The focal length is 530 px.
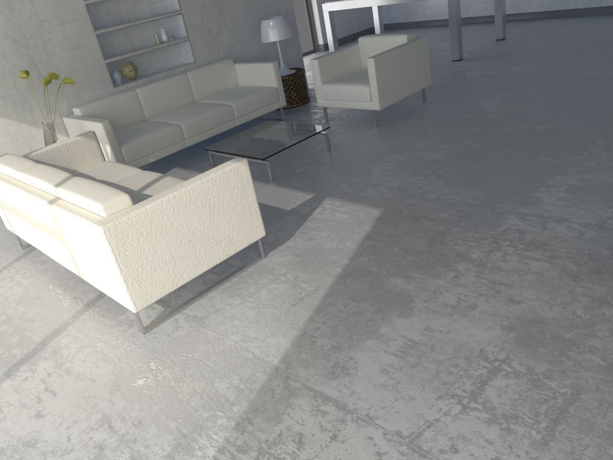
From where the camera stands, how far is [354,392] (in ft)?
6.30

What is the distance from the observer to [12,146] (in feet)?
14.6

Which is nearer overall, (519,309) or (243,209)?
(519,309)

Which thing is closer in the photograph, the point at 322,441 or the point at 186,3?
the point at 322,441

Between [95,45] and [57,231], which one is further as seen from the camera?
[95,45]

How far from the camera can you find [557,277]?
229 centimetres

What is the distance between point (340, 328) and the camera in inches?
88.9

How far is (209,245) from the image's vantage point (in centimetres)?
259

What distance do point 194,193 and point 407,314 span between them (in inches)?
43.5

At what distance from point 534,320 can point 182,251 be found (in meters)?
1.55

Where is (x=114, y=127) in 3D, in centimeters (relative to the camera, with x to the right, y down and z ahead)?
(-172, -92, 477)

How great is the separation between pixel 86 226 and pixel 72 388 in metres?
0.69

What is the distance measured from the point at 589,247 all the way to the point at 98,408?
2243 mm

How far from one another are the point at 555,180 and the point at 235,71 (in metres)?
3.57

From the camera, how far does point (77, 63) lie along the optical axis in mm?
4666

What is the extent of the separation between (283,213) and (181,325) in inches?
45.4

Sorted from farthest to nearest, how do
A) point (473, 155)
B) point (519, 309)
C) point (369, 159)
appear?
point (369, 159) > point (473, 155) > point (519, 309)

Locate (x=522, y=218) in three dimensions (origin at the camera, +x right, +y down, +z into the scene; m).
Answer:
(1.13, -0.06, 2.79)

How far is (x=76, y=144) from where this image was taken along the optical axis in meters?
3.80

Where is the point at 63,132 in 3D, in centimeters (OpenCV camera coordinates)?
(-215, -87, 471)

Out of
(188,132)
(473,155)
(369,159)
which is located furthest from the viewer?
(188,132)

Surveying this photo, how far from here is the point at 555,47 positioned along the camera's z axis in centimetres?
608

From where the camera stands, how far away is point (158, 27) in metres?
5.34
